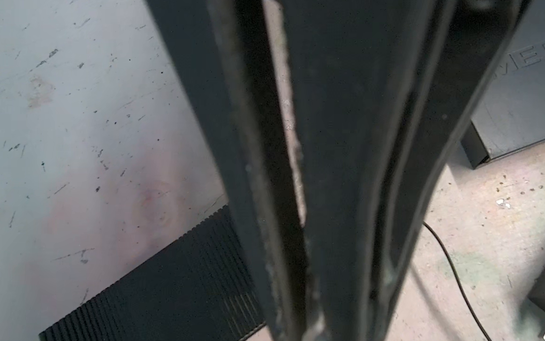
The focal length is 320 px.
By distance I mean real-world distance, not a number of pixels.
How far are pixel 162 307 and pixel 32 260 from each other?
0.12m

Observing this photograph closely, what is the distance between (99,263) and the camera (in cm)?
24.1

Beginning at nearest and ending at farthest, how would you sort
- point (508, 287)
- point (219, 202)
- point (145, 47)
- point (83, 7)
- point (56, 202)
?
point (508, 287) → point (219, 202) → point (56, 202) → point (145, 47) → point (83, 7)

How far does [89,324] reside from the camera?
0.20m

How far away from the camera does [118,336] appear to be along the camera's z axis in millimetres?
193

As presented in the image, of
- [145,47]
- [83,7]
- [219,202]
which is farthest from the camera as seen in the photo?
[83,7]

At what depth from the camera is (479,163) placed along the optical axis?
0.579ft

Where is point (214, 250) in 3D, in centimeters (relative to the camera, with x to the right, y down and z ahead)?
(-3.2, 4.4, 19.3)

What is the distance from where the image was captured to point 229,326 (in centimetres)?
17.7

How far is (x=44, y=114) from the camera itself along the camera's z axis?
11.64 inches

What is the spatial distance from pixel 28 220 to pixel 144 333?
0.14 meters

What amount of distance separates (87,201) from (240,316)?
0.15 m

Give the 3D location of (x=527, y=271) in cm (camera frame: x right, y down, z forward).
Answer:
(15.2, 5.6, 16.2)

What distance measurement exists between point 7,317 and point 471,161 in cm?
32.6

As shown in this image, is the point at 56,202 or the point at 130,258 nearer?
the point at 130,258

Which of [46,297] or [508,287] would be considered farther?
[46,297]

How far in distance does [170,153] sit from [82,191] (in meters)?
0.07

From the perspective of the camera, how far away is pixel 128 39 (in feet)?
0.98

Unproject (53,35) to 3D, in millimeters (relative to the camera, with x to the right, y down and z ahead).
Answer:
(-186, -110, 321)

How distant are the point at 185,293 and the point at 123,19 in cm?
23.5

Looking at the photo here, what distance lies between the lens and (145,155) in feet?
0.85

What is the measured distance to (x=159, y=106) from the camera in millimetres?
269
